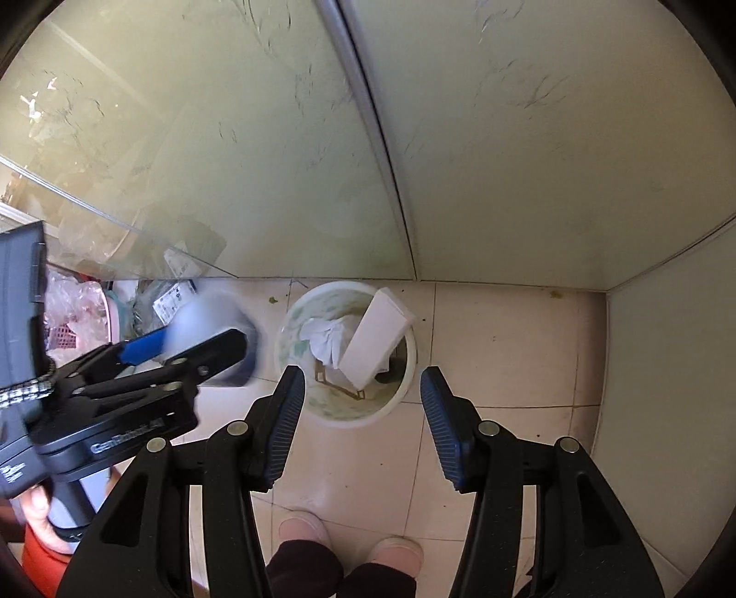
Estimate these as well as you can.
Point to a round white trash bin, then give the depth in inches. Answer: x=295, y=321, 14.3 inches
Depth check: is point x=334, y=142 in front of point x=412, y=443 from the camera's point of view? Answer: yes
